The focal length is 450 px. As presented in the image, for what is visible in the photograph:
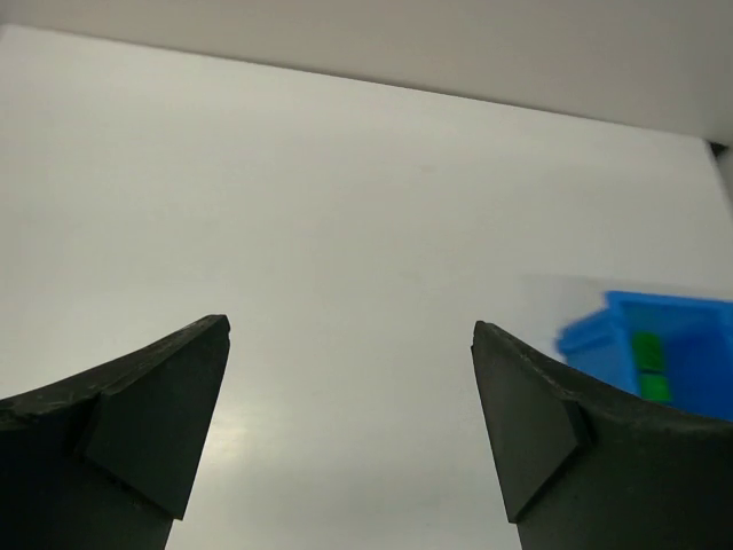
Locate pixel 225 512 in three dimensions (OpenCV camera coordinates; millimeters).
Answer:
(-135, 223, 426)

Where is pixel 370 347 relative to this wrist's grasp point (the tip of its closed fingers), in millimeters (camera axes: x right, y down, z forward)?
(11, 62, 367)

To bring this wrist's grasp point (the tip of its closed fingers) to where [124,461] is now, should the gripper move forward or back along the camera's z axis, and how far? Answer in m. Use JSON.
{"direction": "back", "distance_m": 0.062}

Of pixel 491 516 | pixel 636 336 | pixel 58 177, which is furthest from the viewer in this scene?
pixel 636 336

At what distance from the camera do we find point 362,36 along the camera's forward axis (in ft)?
1.911

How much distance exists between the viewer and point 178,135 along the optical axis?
1.864 ft

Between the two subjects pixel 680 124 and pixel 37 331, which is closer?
pixel 37 331

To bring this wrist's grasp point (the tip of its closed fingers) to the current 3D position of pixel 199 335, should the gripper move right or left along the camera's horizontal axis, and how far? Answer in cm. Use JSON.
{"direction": "left", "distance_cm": 4.1}

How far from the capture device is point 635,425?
0.205 feet

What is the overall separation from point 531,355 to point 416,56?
0.601 metres

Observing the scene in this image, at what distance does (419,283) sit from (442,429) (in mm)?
173

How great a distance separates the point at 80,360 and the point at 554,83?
71.2 cm

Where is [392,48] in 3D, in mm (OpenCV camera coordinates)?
(35, -309, 601)

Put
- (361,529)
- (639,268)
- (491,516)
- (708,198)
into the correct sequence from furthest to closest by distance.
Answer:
(708,198) > (639,268) > (491,516) > (361,529)

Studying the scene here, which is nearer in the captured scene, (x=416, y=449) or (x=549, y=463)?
(x=549, y=463)

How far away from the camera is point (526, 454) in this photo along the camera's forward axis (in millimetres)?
99

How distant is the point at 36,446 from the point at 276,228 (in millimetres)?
495

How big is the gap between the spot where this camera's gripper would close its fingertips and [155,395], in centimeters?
6.5

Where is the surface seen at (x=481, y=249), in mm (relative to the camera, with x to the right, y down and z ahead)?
(153, -40, 599)

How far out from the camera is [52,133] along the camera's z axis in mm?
534

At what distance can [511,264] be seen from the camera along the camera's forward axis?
600 millimetres

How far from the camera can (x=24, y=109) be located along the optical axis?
538 millimetres

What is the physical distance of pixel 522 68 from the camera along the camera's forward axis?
25.04 inches

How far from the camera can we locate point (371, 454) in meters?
0.474

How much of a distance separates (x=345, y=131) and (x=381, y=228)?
0.510 ft

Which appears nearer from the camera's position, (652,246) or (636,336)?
(636,336)

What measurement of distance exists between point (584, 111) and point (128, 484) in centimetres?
81.0
